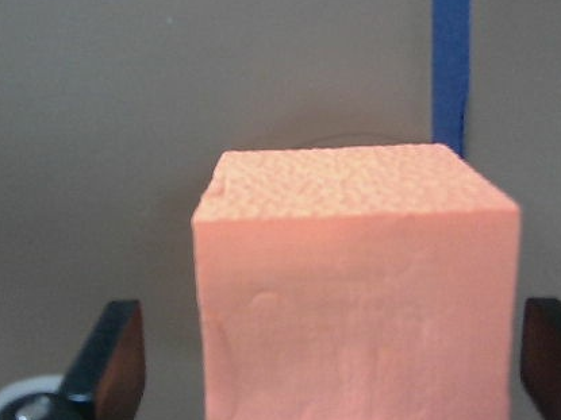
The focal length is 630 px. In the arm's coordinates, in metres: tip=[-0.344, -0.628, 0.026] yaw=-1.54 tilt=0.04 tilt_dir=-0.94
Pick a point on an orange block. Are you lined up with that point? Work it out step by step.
Orange block: at (356, 315)
Spot straight below the gripper: (331, 317)
Offset right in the picture ≈ 0.002 m
Offset up in the picture ≈ 0.018 m
Picture right, in the arm's axes = (cos(yaw), sin(yaw)) = (cos(-1.54), sin(-1.54)) = (0.031, -1.000)
Picture up, in the arm's axes = (-sin(yaw), cos(yaw)) = (1.000, 0.031)
Move = offset right · picture right + offset up · picture up = 0.002 · (0.031, -1.000) + 0.018 · (1.000, 0.031) = (0.018, -0.001) m
Target = tip + move = (-0.344, -0.628) + (0.018, -0.001) = (-0.326, -0.629) m
Length of the move = √(0.018² + (-0.001)²) = 0.018 m
Lined up (within 0.02 m)? 0.018 < 0.02, so yes
